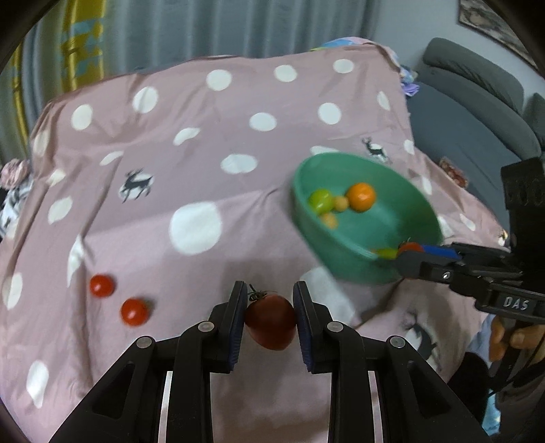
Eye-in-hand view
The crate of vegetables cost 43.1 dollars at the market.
What distance is pixel column 384, row 214 from the camera at, in inches? Tell me briefly. Answer: About 12.3in.
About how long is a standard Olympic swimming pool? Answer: 50 metres
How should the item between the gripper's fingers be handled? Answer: Hold it gently so the soft tomato isn't squashed or bruised.
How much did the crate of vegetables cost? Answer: The crate of vegetables cost 43.1 dollars.
The dark red tomato located at column 271, row 322 vs pixel column 326, row 231: is the first one nearer the camera? Return a boolean. Answer: true
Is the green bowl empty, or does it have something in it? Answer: It has produce in it
In this photo, does pixel column 251, row 98 lie less than 40in from the point the shot was taken from? Return a boolean. Answer: true
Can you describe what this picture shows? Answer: A black gripper holds a dark red tomato over a pinkish cloth with white spots, with two small red tomatoes on the left and a green bowl of produce on the right.
